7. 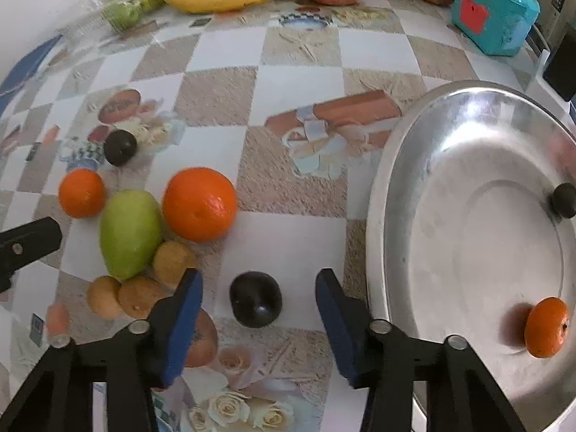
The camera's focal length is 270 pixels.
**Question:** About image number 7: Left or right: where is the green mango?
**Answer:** Left

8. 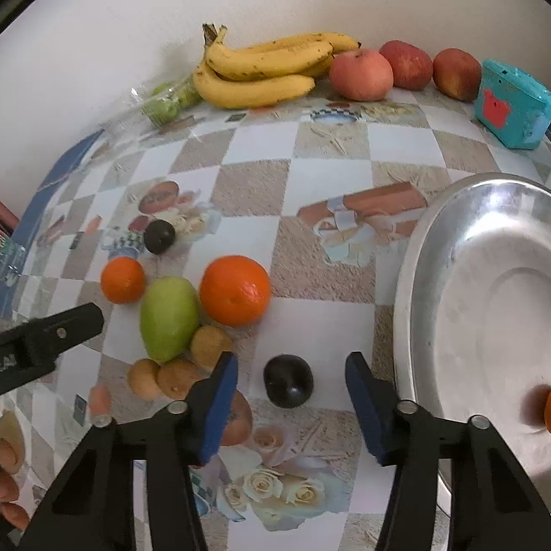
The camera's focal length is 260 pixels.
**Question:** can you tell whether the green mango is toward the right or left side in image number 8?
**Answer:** Left

